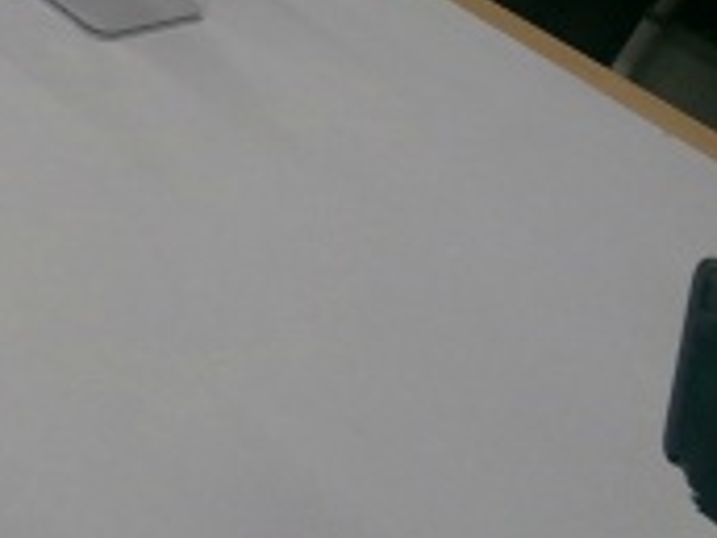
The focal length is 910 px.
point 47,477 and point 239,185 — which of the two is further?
point 239,185

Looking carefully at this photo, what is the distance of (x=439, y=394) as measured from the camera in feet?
0.757

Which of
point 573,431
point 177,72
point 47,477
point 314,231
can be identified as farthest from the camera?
point 177,72

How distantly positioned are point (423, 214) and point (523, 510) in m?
0.108

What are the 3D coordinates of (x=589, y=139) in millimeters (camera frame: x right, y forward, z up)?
(91, 391, 53)

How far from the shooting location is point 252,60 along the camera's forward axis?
325 millimetres

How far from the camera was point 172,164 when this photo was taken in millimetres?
257

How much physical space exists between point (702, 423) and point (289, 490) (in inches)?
4.22

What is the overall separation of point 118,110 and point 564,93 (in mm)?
223

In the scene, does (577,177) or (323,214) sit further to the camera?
(577,177)

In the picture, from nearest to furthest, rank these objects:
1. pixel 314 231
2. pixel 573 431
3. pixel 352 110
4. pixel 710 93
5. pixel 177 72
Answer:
pixel 573 431 < pixel 314 231 < pixel 177 72 < pixel 352 110 < pixel 710 93

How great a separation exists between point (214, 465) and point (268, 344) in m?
0.041

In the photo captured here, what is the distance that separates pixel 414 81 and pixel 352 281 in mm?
143

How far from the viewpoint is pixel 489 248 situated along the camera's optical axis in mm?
293

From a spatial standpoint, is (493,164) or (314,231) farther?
(493,164)

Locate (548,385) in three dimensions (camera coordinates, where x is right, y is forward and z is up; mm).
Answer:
(48, 252, -30)

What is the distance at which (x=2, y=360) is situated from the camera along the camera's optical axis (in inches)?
7.02

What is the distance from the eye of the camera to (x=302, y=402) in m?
0.208

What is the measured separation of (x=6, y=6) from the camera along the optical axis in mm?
286

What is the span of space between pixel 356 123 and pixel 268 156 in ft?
0.167

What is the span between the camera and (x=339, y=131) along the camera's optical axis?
0.312 metres

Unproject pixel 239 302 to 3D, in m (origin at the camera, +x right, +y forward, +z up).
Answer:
(-0.030, 0.224, -0.008)

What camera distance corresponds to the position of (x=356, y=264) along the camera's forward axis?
257 mm
